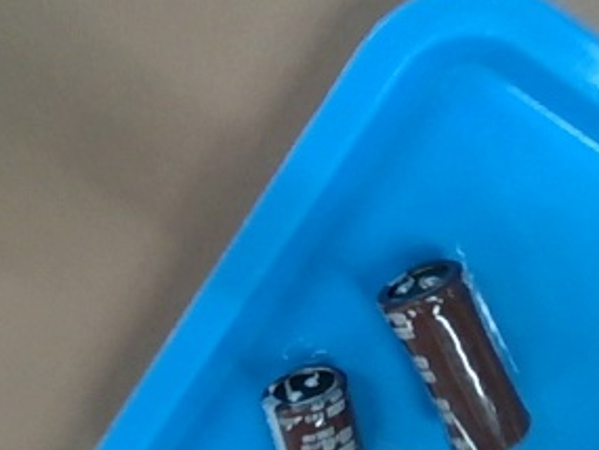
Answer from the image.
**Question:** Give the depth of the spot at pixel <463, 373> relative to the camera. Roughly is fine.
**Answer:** 10 in

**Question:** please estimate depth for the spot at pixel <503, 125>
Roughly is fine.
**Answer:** 10 in

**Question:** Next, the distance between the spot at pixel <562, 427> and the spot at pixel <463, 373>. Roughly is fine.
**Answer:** 2 in

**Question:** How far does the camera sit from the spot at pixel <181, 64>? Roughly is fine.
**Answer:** 10 in

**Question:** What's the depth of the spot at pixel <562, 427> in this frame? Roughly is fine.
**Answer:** 11 in

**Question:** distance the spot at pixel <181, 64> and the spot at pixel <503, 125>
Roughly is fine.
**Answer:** 4 in

